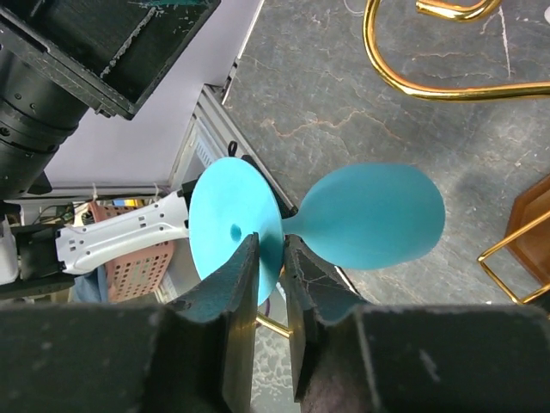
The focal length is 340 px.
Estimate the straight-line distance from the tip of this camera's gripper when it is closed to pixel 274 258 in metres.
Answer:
0.009

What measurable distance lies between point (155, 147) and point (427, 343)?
806mm

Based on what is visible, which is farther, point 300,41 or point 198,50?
point 198,50

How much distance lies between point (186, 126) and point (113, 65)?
24.27 inches

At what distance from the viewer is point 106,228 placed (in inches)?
18.11

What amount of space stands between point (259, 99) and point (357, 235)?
0.445 m

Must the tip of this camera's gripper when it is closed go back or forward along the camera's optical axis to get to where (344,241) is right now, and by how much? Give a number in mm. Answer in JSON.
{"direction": "forward", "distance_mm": 43}

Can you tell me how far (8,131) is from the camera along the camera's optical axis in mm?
215

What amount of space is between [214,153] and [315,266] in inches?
24.13

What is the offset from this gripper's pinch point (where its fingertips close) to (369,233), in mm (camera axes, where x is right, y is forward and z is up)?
(56, 42, 2)

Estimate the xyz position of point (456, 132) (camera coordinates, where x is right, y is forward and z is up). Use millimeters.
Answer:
(190, 347, 79)

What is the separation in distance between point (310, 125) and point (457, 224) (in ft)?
0.804

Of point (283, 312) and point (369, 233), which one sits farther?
point (283, 312)

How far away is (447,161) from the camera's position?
13.98 inches

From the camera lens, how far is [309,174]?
503 millimetres

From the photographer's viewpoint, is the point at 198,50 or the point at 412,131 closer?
the point at 412,131

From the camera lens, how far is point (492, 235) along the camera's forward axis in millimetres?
327

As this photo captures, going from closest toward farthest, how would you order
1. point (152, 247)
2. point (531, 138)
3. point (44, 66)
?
1. point (44, 66)
2. point (531, 138)
3. point (152, 247)

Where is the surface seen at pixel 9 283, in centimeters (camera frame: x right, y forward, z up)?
(-33.2, 41.6, -9.5)

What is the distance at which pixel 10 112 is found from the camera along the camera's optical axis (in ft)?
0.682

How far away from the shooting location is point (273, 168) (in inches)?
22.17

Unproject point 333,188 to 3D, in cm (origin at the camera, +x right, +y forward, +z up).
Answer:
(3.5, 20.4, 1.2)

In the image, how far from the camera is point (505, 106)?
12.34 inches

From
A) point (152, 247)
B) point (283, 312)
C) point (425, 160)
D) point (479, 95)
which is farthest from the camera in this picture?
point (152, 247)

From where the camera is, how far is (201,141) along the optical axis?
727 millimetres

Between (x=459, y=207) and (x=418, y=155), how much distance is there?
0.238 feet

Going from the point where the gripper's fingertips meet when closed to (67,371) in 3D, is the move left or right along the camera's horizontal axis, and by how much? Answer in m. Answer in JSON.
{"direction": "left", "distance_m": 0.018}
